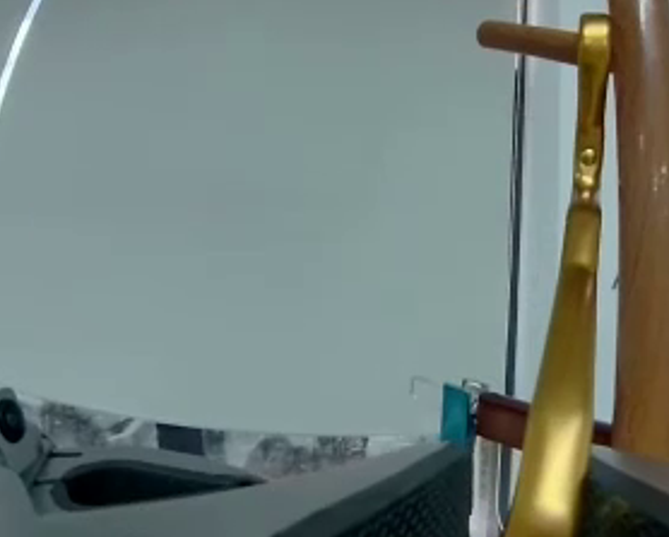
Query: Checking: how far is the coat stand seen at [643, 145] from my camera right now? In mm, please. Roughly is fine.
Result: The distance between the camera and the coat stand seen at [643, 145] comes out to 111 millimeters.
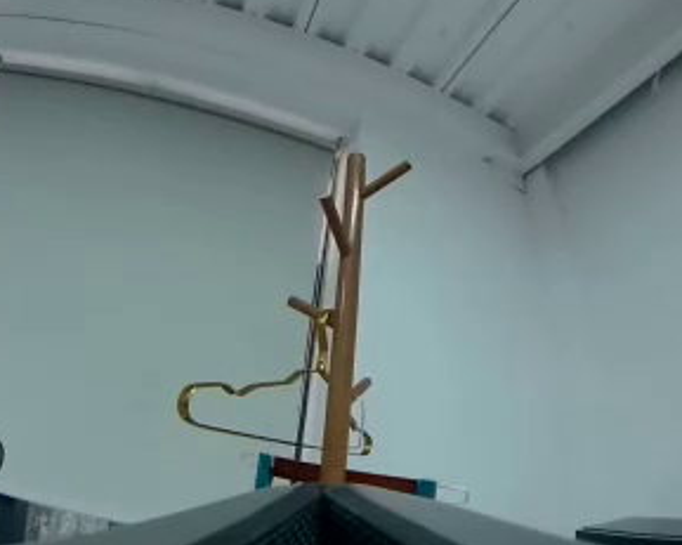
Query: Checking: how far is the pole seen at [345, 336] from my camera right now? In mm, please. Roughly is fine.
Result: The distance between the camera and the pole seen at [345, 336] comes out to 469 millimeters.
